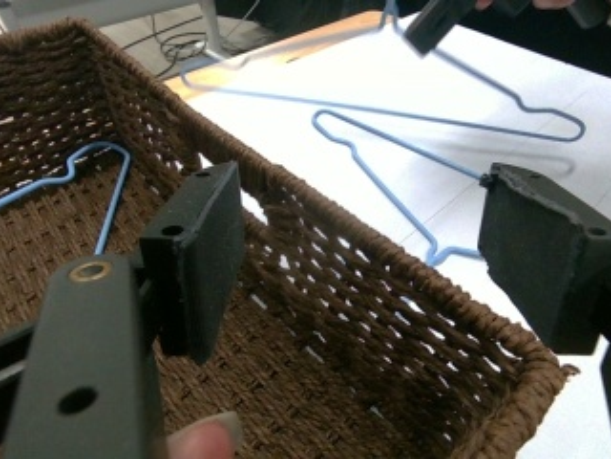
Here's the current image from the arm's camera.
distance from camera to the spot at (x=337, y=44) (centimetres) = 57.8
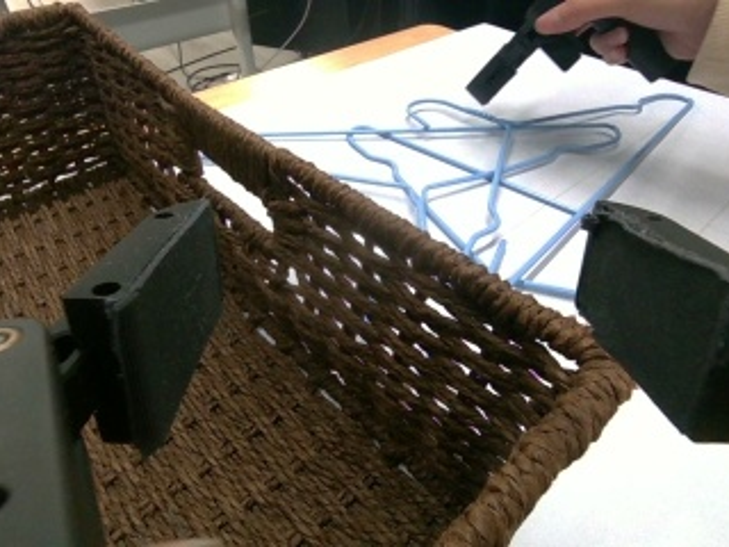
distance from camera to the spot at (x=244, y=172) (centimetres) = 22.1
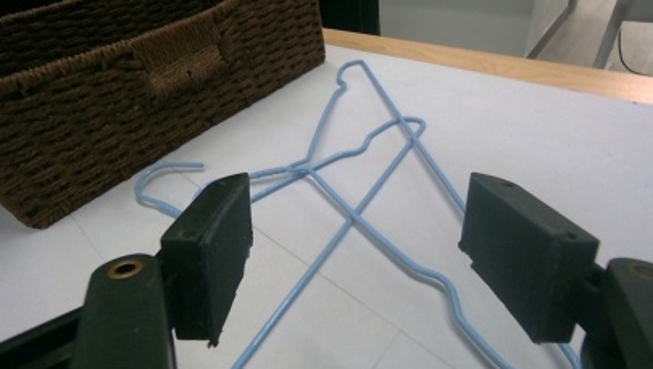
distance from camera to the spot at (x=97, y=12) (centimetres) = 47.2
